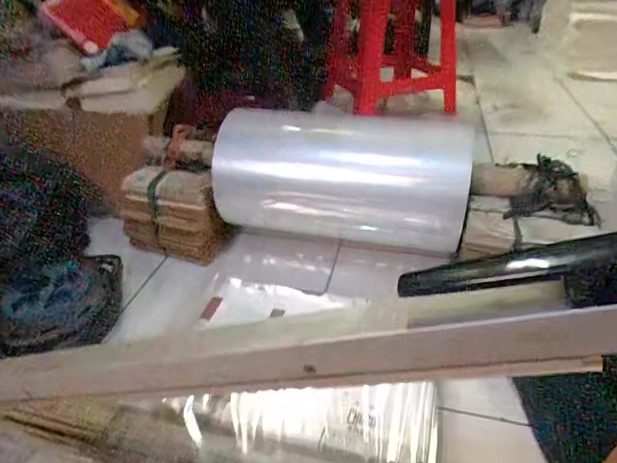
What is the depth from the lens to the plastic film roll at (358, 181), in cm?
70.1
